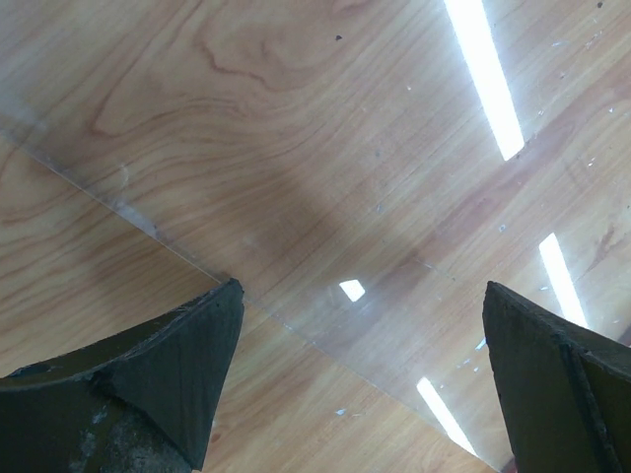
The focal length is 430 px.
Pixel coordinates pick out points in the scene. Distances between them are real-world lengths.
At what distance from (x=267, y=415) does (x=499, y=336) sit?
99mm

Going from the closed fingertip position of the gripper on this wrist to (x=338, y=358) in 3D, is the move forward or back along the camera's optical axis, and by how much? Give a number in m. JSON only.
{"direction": "forward", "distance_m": 0.025}

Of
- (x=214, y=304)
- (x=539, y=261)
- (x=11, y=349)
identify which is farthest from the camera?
(x=539, y=261)

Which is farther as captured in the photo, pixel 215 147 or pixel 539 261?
pixel 539 261

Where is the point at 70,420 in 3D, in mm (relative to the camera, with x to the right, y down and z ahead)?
(-36, 27, 66)

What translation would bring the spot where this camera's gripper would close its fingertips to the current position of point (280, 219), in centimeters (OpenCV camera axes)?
(-2.8, -2.5, 0.5)

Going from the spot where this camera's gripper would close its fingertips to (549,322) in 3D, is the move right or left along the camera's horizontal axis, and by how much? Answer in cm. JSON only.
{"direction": "right", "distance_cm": 4.2}

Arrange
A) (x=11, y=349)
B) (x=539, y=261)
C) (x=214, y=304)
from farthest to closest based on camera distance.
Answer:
(x=539, y=261) → (x=11, y=349) → (x=214, y=304)

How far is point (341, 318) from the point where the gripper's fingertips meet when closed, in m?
0.025

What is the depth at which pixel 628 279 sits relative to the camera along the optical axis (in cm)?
19.5

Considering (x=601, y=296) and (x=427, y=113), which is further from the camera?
(x=601, y=296)

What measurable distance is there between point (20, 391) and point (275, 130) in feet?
0.347

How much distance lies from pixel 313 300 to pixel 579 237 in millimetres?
125

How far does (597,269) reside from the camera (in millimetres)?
190

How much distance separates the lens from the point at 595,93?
0.165 m

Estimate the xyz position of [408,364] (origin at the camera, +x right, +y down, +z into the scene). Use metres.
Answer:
(0.041, 0.056, 0.181)

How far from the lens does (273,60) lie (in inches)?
5.49

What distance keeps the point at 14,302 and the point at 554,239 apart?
20.5cm

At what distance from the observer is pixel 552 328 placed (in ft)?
0.309

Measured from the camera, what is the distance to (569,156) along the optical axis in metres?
0.170

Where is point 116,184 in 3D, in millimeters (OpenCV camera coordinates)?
(-62, -16, 141)

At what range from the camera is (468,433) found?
0.199 meters

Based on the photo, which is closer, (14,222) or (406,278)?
(14,222)

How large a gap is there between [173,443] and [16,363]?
82mm

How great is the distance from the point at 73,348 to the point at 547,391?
0.147m

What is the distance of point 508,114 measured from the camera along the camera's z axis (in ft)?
0.524

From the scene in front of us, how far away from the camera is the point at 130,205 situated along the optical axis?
0.143 metres
